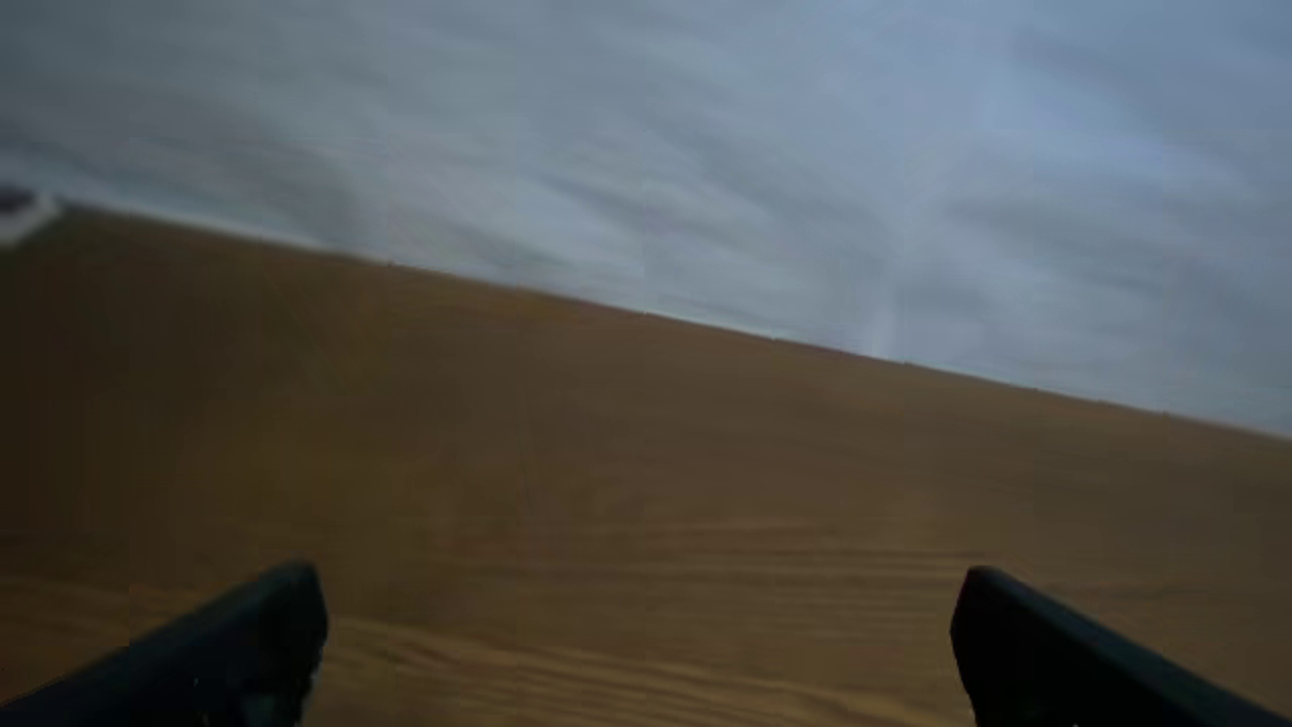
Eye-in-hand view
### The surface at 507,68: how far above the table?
0.198 m

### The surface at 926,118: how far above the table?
0.231 m

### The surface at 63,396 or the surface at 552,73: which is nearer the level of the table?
the surface at 63,396

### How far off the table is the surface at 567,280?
0.017 m

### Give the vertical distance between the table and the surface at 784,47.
0.259 m

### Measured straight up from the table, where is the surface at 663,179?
0.134 m

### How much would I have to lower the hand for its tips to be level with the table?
0.217 m

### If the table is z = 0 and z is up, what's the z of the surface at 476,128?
0.144 m

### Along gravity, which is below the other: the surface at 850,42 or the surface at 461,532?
the surface at 461,532

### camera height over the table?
0.297 m

